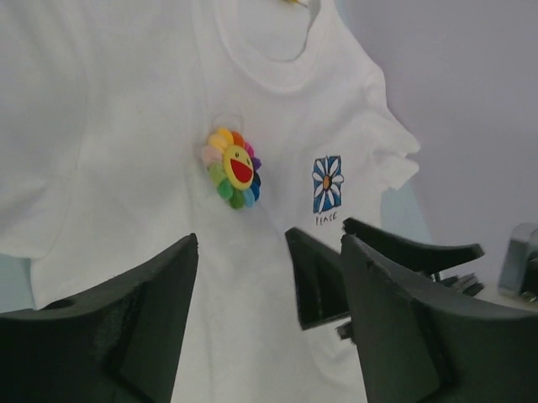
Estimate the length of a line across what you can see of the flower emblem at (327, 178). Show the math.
True size ≈ 6.9 cm
Edges: (326, 157), (329, 210)
Apparent size = √((329 - 326)² + (210 - 157)²) = 53 px
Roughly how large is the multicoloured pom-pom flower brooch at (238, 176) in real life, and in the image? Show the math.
True size ≈ 7.1 cm
Edges: (214, 132), (253, 203)
Apparent size = √((253 - 214)² + (203 - 132)²) = 81 px
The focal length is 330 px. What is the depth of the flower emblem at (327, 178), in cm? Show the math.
Depth = focal length · true size / apparent size = 330 · 6.9 / 53 = 43.0 cm
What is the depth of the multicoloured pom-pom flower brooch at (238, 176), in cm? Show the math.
Depth = focal length · true size / apparent size = 330 · 7.1 / 81 = 28.9 cm
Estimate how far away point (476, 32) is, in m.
0.429
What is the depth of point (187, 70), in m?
0.261
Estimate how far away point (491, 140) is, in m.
0.549
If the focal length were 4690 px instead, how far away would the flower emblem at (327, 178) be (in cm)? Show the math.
Depth = focal length · true size / apparent size = 4690 · 6.9 / 53 = 610.6 cm
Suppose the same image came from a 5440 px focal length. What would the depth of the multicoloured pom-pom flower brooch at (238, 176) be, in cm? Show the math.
Depth = focal length · true size / apparent size = 5440 · 7.1 / 81 = 476.8 cm
